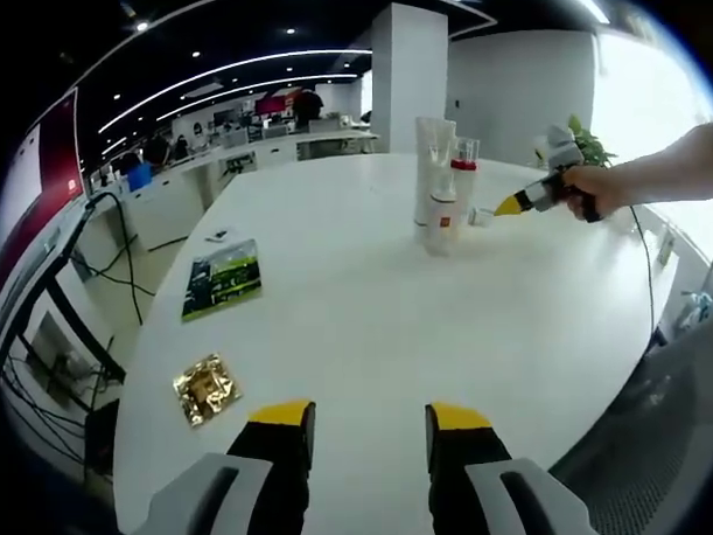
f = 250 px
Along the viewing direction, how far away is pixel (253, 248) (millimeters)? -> 380 millimeters.
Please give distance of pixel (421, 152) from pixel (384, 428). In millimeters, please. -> 308 millimeters.
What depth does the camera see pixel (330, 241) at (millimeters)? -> 385 millimeters.
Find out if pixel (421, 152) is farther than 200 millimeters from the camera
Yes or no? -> Yes.
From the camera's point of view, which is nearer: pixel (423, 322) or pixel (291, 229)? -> Pixel (423, 322).
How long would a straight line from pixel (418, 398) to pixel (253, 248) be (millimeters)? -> 331 millimeters.
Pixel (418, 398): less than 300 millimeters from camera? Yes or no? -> Yes.
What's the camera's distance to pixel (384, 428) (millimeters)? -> 155 millimeters.
